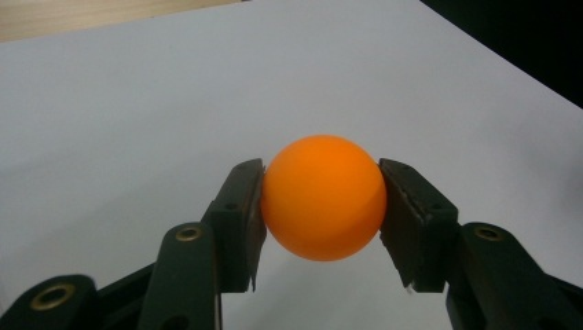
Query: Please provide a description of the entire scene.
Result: Two dark gripper fingers with brass-coloured fittings at their joints extend from the bottom of the image and meet the sides of a smooth orange ball. Behind them lies a plain, pale grey or white surface. A strip of light wood-coloured material is visible at the upper left, and a very dark area occupies the upper right corner.
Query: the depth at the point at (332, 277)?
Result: 7.3 in
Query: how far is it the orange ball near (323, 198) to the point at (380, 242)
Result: 6.0 in
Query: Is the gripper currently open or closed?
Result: The gripper is partly open, with its two jaws closed against the sides of an object between them.
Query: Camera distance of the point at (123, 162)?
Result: 7.6 in
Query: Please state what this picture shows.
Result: The picture shows an orange ball positioned between the two dark jaws of a gripper, above a plain pale surface.
